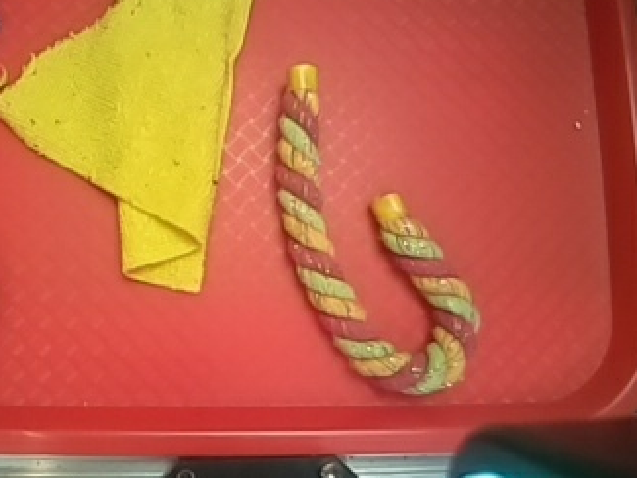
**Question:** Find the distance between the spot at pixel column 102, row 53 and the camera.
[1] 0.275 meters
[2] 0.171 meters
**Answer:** 1

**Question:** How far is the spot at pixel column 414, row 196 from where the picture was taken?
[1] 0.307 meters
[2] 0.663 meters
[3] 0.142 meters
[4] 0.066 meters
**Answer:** 1

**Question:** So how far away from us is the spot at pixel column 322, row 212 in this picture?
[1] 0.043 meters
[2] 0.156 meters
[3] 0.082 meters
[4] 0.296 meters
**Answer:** 4

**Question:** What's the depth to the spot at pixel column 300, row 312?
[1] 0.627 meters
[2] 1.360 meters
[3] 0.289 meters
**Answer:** 3

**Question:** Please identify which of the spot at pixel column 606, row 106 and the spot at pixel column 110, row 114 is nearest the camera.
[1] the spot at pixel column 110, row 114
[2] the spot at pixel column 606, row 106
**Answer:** 1

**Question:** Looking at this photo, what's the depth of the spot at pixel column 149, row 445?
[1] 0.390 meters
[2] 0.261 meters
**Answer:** 2

